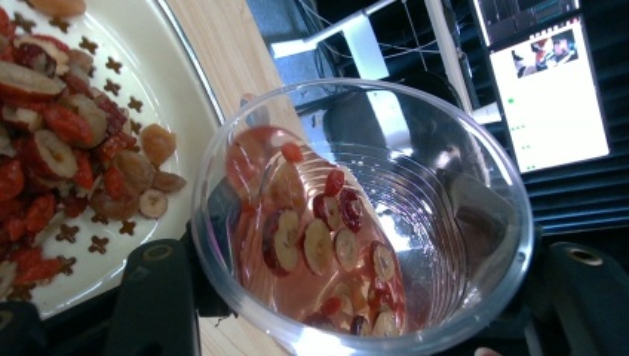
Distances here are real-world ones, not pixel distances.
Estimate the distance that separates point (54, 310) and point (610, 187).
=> It's about 2.509 metres.
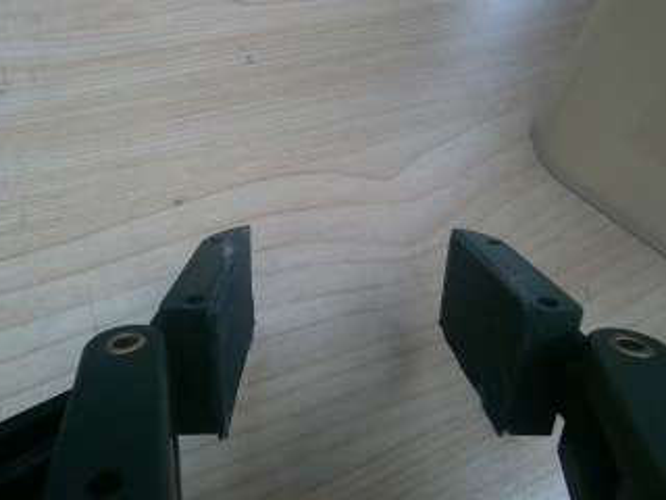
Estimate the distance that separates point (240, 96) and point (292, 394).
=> It's about 0.108 metres.
